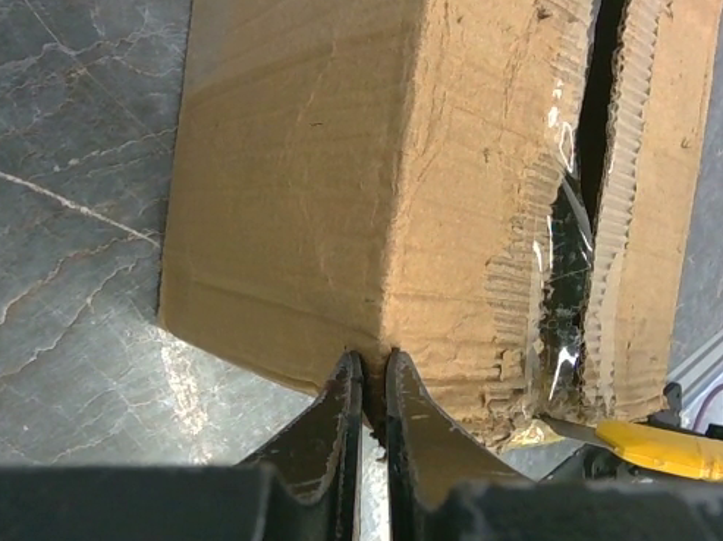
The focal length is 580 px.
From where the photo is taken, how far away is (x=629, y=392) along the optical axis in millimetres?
207

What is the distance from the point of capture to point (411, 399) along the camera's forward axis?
0.354 feet

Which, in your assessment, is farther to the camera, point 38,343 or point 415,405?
point 38,343

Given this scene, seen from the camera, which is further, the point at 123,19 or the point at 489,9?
the point at 123,19

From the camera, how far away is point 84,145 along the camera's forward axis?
0.251 m

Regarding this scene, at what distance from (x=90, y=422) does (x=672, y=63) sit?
28.2 centimetres

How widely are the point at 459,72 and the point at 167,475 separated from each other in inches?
5.07

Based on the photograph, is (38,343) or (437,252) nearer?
(437,252)

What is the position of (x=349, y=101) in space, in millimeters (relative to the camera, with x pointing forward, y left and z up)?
(151, 3, 44)

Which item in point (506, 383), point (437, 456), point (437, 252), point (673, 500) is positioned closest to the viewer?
point (673, 500)

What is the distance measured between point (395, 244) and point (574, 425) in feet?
0.304

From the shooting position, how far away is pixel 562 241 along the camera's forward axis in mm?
178

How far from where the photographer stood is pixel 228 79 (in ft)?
0.734

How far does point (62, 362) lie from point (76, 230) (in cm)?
5.8

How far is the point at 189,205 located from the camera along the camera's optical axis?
0.816 ft

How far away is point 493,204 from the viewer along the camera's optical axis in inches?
6.15

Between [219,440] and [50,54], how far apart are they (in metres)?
0.196

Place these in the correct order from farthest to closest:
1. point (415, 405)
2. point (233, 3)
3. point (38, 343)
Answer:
point (38, 343), point (233, 3), point (415, 405)

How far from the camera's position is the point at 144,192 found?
0.269m

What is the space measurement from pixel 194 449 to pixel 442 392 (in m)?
0.189

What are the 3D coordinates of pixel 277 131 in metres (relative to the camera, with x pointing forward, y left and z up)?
(0.184, 0.026, 0.044)

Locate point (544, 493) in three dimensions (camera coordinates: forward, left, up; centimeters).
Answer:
(3.4, -1.1, -1.4)

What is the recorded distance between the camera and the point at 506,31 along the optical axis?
15.0cm
